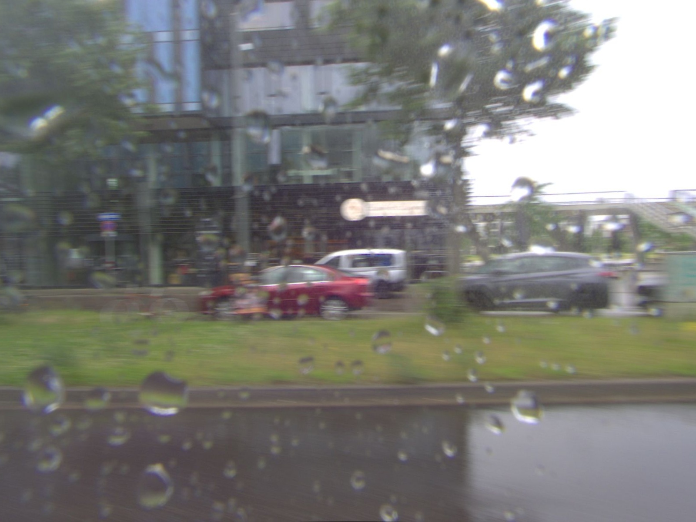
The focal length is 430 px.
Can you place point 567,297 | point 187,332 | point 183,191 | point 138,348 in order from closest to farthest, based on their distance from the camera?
1. point 138,348
2. point 187,332
3. point 567,297
4. point 183,191

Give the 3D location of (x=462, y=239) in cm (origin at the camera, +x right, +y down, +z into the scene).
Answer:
(225, -41, 836)

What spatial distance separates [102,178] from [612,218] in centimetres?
3651

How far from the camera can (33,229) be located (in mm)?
23843

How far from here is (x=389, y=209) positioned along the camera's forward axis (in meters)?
21.0

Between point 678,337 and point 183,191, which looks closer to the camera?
point 678,337

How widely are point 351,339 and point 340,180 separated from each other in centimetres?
1987

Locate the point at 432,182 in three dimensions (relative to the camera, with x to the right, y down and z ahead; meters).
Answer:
(4.20, -3.76, 21.32)

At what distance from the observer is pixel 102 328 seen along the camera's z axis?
29.4 ft

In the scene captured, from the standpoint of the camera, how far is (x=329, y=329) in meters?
8.17

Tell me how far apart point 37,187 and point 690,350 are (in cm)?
2921

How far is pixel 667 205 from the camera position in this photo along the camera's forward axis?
135 ft

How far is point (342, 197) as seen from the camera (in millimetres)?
21940

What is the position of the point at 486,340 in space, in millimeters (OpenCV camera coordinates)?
(2270, 1253, 6926)

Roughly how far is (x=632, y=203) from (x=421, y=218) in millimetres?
33191

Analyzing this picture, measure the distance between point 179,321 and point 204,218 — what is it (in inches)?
504

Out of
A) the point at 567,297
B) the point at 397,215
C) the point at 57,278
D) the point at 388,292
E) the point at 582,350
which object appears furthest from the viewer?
the point at 57,278

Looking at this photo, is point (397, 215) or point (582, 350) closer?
point (582, 350)

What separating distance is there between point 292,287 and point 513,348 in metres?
5.84

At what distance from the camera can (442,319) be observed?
24.6ft

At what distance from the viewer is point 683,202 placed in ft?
142

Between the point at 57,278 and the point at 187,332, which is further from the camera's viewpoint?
the point at 57,278

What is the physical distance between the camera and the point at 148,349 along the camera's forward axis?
21.5ft
